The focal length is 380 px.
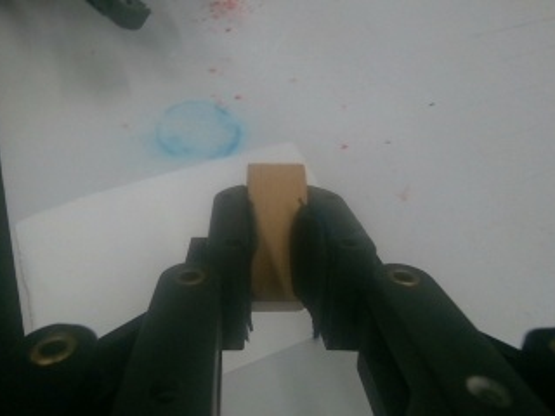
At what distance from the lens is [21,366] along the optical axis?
0.170ft

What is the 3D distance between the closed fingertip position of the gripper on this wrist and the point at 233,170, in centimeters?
9.8

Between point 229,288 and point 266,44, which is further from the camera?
point 266,44

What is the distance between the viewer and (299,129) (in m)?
0.228

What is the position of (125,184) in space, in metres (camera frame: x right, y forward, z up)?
(-0.079, 0.189, 0.012)

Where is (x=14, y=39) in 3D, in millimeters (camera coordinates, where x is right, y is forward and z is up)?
(-172, 230, 111)

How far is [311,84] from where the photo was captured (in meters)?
0.250

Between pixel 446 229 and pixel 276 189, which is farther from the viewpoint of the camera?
pixel 446 229

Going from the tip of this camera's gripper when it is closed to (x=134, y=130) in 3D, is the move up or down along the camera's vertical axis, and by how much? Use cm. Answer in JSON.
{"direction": "up", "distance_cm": 5.0}

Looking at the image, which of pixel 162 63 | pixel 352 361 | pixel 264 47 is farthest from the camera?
pixel 264 47

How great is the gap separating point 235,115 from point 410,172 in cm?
10.7

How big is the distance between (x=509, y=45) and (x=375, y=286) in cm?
31.7

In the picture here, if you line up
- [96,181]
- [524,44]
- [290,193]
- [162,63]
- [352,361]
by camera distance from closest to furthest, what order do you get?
[290,193] → [352,361] → [96,181] → [162,63] → [524,44]

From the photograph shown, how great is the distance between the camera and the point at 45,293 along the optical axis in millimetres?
155

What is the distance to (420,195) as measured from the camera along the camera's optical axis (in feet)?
0.708

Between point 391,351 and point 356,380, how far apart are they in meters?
0.108

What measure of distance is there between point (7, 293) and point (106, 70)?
0.479 ft

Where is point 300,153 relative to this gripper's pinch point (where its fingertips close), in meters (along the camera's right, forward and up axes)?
(0.014, 0.105, 0.038)

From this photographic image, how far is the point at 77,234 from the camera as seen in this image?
0.171 metres

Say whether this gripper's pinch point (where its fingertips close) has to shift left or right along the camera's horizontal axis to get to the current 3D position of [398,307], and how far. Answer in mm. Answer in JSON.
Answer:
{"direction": "right", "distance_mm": 22}

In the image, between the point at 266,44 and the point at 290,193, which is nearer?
the point at 290,193

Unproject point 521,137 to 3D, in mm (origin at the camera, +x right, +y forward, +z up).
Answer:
(154, 253, 45)

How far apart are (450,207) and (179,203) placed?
14.6 cm

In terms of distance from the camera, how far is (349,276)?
77mm

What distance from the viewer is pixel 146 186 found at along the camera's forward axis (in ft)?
0.624

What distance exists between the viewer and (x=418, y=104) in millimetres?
255

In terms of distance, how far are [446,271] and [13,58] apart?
28.1 cm
